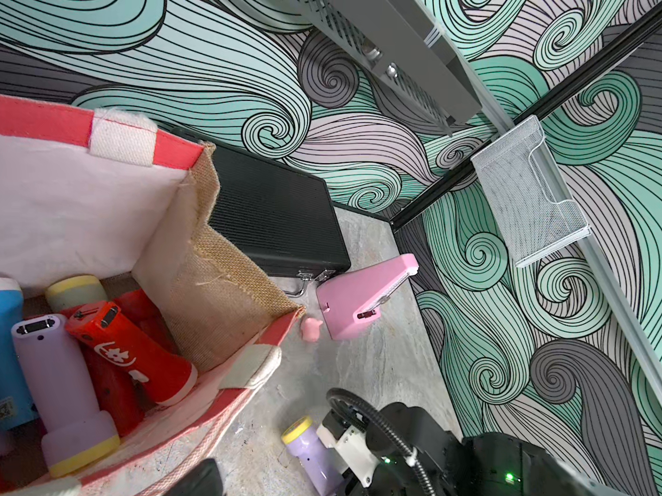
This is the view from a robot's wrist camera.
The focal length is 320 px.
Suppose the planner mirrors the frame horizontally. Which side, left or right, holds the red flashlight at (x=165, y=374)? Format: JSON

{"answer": "right"}

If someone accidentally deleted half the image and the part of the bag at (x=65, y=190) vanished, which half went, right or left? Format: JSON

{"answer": "left"}

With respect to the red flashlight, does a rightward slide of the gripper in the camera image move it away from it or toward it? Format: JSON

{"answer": "away from it"}

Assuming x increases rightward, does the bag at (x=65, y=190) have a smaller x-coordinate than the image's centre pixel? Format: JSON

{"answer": "yes"}

